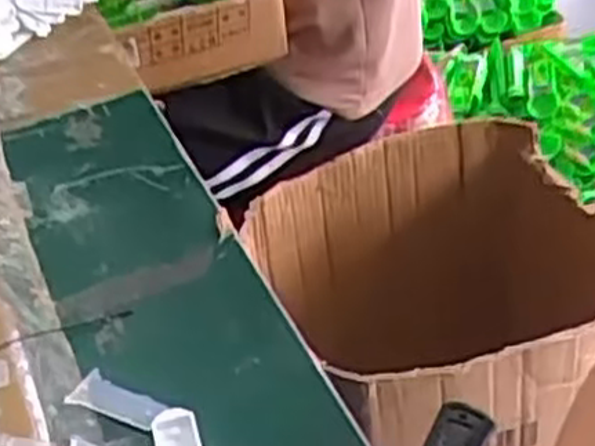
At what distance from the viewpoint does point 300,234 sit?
3.503 ft

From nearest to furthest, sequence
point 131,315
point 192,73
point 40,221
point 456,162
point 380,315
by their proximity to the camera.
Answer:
point 131,315 < point 40,221 < point 192,73 < point 456,162 < point 380,315

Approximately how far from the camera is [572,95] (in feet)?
5.378

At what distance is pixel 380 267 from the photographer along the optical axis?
3.715ft

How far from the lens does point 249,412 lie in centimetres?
45.3

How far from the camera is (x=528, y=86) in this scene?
166.8cm

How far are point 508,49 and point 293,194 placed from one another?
861mm

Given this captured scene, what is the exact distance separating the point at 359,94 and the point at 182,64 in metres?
0.172

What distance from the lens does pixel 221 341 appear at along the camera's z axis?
48.9 cm

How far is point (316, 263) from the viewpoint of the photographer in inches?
43.45

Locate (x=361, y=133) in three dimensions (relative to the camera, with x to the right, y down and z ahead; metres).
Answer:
(0.062, -0.087, 0.981)

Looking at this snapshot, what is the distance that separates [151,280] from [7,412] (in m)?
0.111

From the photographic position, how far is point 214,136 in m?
0.964

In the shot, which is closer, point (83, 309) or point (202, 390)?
point (202, 390)

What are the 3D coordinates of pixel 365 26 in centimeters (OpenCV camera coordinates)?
(6.1, -17.6, 91.1)

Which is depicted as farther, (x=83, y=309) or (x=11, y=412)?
(x=83, y=309)

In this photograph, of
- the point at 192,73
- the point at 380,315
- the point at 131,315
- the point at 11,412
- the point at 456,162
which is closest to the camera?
the point at 11,412

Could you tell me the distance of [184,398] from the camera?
0.459 metres

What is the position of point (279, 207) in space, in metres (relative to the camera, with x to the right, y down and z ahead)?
(-0.019, -0.015, 1.031)

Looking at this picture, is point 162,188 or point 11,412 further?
point 162,188

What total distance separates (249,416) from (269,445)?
0.022m

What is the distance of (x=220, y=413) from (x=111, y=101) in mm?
303

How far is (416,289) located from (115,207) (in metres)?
0.639
